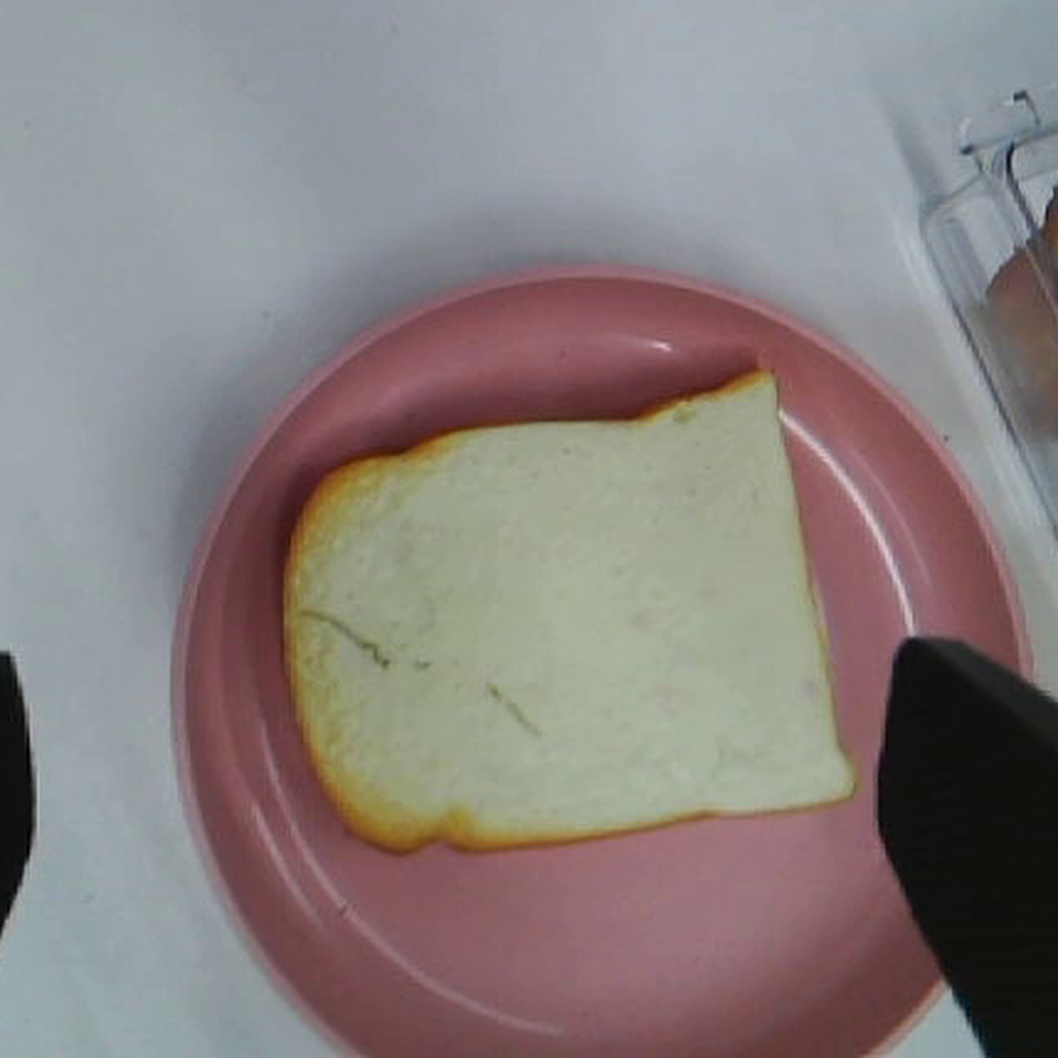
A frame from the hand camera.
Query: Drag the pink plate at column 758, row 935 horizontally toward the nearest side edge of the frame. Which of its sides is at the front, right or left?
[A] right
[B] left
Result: A
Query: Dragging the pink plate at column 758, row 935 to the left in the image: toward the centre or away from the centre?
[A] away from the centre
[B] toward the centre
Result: B
